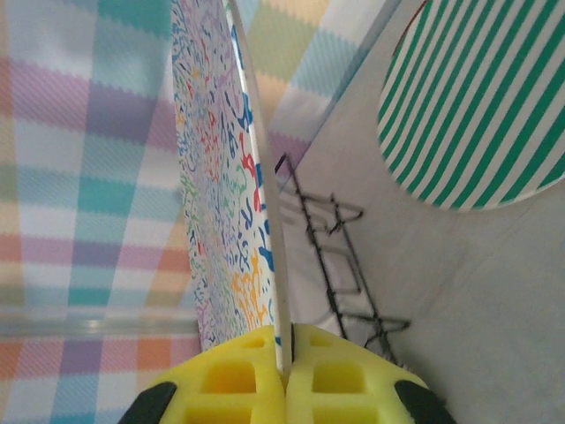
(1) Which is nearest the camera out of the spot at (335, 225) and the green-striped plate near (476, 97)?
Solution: The green-striped plate near (476, 97)
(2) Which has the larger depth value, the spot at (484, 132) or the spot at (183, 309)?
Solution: The spot at (183, 309)
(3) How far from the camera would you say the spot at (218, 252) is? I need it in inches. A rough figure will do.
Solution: 7 inches
